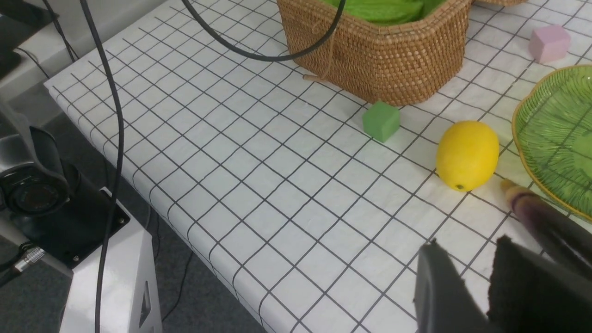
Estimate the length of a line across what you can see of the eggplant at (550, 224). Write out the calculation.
Actual size ~ 3.8 cm
Opposite edges: (538, 243), (560, 212)
Size in the image = sqrt((560 - 538)**2 + (243 - 212)**2) = 38 px
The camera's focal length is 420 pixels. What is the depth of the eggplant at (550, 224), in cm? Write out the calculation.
Distance from the camera = focal length * actual size / size in the image = 420 * 3.8 / 38 = 42.0 cm
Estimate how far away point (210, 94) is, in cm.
69.0
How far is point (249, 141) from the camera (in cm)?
61.1
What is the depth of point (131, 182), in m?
0.63
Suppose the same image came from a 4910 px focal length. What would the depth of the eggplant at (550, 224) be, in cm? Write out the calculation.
Distance from the camera = focal length * actual size / size in the image = 4910 * 3.8 / 38 = 491.0 cm
